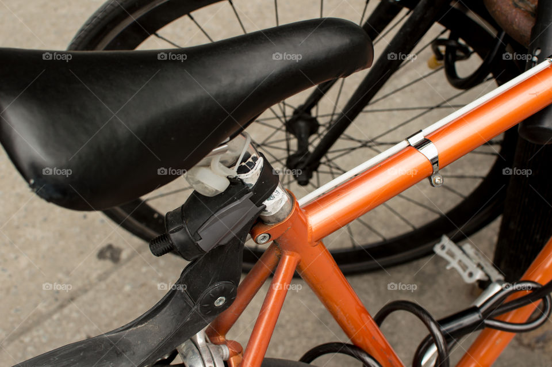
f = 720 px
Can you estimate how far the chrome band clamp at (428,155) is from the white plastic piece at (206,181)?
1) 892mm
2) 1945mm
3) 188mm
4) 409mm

3) 188mm

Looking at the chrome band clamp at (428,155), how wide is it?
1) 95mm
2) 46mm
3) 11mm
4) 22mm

3) 11mm

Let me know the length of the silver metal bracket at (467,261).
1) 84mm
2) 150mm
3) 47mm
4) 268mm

1) 84mm

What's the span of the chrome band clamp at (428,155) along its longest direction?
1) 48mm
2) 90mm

1) 48mm

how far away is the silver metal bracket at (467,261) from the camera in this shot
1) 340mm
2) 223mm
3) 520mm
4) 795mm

4) 795mm

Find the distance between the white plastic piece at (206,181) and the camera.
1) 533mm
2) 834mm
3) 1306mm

1) 533mm

